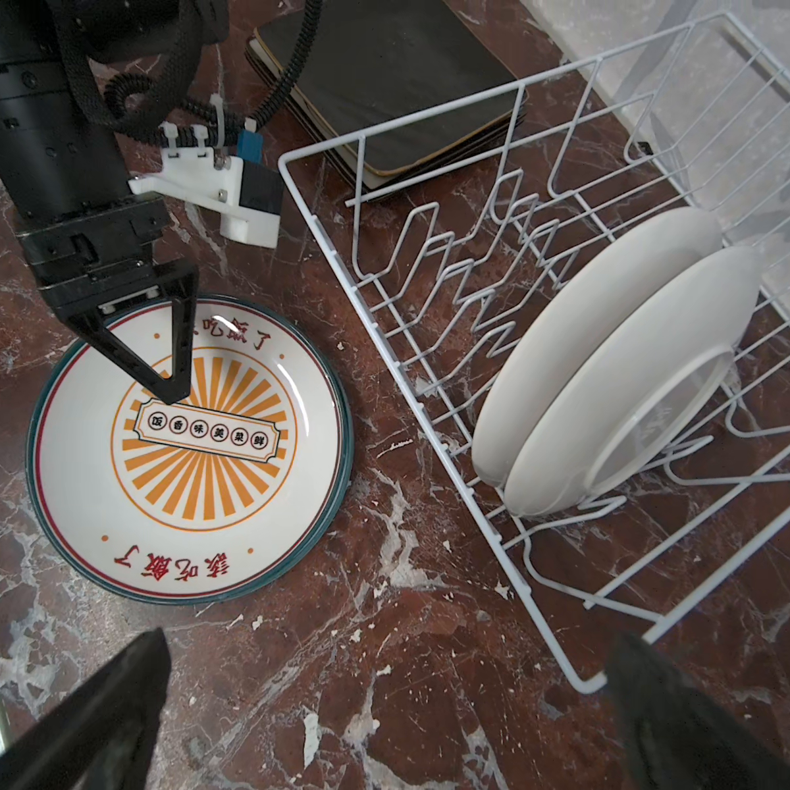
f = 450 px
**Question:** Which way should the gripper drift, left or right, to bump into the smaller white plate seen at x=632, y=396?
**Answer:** right

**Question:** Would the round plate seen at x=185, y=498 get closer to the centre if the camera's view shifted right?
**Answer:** no

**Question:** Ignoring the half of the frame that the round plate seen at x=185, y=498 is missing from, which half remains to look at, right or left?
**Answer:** left

